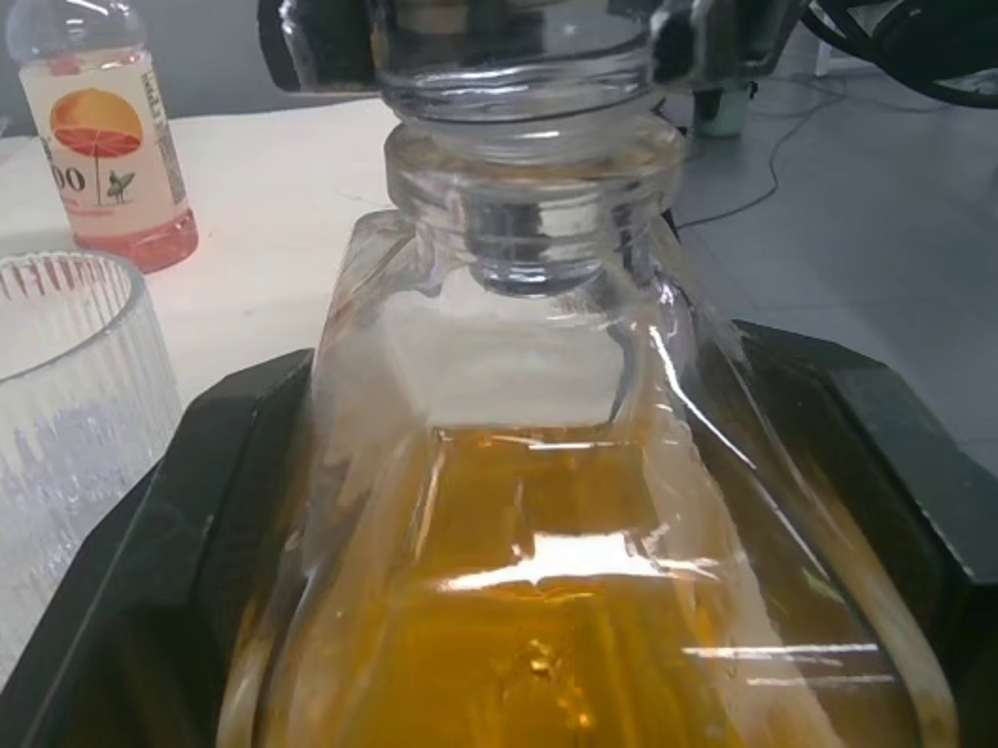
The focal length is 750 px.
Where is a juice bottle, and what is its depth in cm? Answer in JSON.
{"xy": [78, 38], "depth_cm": 34.3}
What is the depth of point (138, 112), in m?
0.365
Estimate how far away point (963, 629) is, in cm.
5.8
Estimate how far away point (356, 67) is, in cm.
6.7
